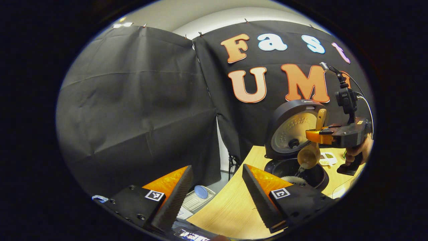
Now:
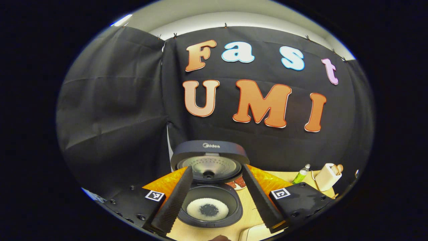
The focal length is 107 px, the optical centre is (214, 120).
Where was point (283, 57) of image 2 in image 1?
[307, 44]
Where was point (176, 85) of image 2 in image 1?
[218, 78]
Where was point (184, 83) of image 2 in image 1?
[229, 74]
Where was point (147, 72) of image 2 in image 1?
[189, 67]
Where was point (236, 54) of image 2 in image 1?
[270, 44]
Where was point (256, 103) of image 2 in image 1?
[302, 82]
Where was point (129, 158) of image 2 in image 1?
[182, 154]
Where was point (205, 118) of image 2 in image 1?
[257, 104]
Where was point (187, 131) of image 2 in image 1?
[236, 121]
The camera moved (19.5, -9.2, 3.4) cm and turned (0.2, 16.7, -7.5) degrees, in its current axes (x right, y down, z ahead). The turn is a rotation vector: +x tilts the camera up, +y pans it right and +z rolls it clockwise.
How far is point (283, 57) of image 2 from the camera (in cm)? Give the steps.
In image 1: (307, 44)
Lens distortion: too large to triangulate
Depth by eye ≈ 48.5 cm
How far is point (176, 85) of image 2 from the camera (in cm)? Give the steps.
In image 1: (218, 78)
Lens distortion: too large to triangulate
Depth by eye ≈ 86.9 cm
